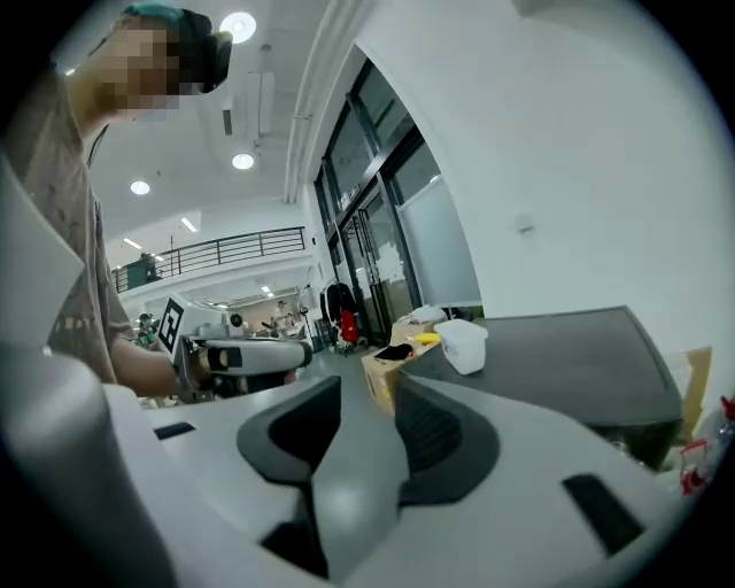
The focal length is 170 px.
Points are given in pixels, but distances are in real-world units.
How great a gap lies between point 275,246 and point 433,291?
467.6cm

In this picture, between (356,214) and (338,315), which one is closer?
(356,214)

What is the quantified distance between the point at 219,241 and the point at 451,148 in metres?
5.676

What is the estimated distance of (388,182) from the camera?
204.8 centimetres

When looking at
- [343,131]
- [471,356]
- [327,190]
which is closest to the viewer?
[471,356]

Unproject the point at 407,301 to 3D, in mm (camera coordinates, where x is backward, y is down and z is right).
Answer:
(-2268, 148, 545)

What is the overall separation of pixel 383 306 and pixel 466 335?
2.445 meters

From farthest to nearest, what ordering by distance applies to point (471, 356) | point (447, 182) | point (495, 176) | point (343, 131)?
point (343, 131) → point (447, 182) → point (495, 176) → point (471, 356)

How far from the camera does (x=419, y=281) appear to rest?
2016 millimetres

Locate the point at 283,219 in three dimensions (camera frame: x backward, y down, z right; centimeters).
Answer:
(-493.3, -222.8, -262.8)

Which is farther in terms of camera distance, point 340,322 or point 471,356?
point 340,322

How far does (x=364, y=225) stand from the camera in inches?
107.41

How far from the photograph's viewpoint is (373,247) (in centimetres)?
270.3

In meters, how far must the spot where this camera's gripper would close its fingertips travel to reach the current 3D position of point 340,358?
3.421

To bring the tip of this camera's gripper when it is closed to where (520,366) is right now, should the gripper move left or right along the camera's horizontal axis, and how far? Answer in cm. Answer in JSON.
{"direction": "right", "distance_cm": 33.6}

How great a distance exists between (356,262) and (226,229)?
4164 mm

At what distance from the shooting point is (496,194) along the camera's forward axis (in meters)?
0.780

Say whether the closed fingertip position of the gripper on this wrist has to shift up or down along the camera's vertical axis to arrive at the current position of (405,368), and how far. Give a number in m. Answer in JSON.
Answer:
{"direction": "down", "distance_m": 0.173}

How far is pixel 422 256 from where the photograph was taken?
1889 mm

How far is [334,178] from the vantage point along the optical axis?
3502 millimetres

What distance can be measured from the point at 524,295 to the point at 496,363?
2.490 feet

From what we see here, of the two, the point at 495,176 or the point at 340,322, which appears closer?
the point at 495,176

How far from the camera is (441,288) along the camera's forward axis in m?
1.744

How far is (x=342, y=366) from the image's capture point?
9.262 feet

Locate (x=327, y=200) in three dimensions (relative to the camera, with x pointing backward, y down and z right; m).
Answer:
(-4.033, -2.281, -0.973)

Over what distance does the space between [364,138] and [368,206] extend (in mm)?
1048

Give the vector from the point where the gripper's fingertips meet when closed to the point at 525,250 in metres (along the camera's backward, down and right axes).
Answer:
(-0.624, -0.268, 0.871)
